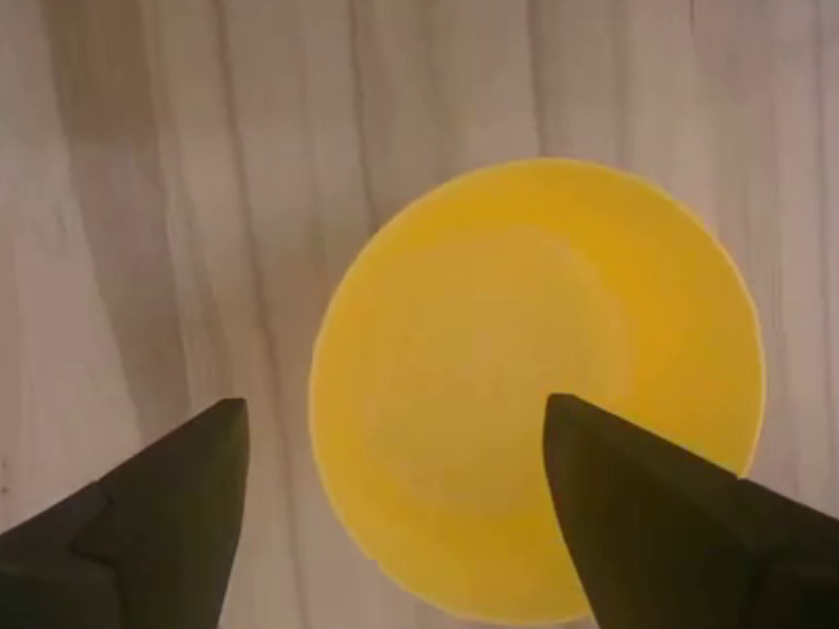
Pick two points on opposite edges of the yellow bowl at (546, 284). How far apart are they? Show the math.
True span ≈ 11.7 cm
Opposite edges: (354, 536), (701, 226)
Span in pixels = √((701 − 354)² + (536 − 226)²) = 465 px
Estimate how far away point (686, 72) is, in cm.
21.0
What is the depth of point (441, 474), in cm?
20.9
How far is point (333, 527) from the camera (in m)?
0.209
